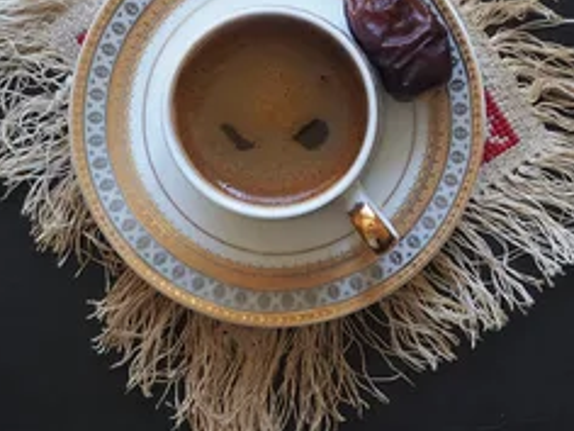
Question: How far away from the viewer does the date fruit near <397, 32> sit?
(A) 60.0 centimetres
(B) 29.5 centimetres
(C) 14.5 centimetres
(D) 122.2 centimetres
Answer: A

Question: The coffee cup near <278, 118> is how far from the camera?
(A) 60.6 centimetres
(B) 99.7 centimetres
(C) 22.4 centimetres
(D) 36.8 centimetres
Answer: A

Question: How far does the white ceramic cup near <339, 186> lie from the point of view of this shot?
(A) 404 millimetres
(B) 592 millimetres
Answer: B

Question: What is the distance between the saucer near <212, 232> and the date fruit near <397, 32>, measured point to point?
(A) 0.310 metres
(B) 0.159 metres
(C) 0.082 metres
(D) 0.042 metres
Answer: C

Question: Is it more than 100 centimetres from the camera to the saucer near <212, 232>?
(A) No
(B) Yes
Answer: A

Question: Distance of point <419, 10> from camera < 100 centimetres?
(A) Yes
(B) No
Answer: A

